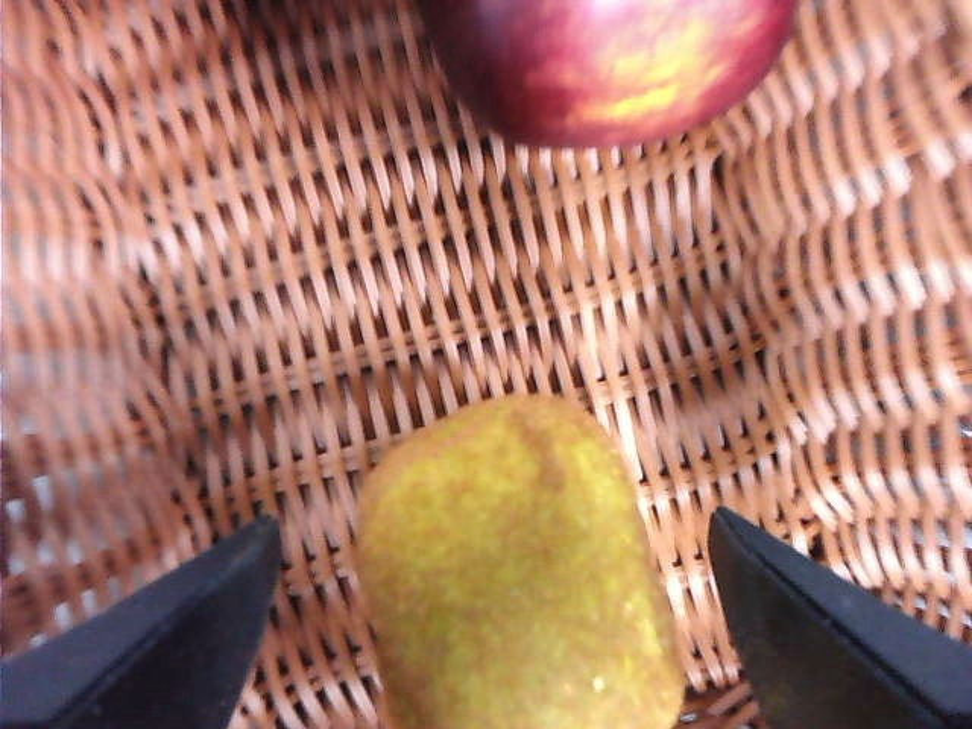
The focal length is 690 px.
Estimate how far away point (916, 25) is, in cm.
11.3
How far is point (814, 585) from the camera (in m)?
0.093
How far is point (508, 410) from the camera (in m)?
0.121
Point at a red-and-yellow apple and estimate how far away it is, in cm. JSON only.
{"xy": [608, 52], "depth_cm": 10.5}
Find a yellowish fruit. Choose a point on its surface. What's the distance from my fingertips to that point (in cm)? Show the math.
Where the fingertips would meet: at (502, 531), depth ≈ 12.3 cm
Yellowish fruit: at (517, 594), depth ≈ 10.7 cm
Ahead = object depth − fingertip depth = 10.7 − 12.3 = -1.6 cm
Right of the fingertips ≈ 0.2 cm
Down from the fingertips ≈ 0.6 cm
Distance = √(ahead² + right² + down²) = √((-1.6)² + 0.2² + 0.6²) = 1.7 cm
